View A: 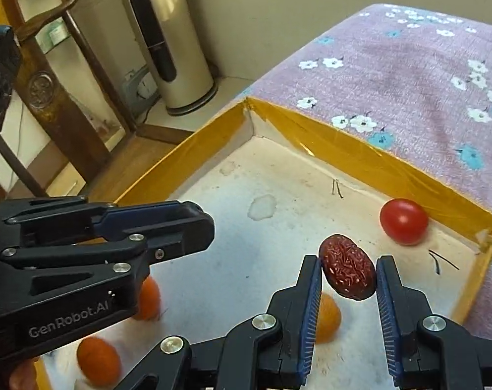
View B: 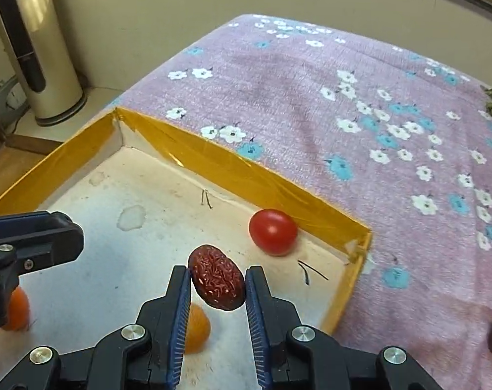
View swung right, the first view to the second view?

yes

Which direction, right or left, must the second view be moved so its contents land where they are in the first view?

right

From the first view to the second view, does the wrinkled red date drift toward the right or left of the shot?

left

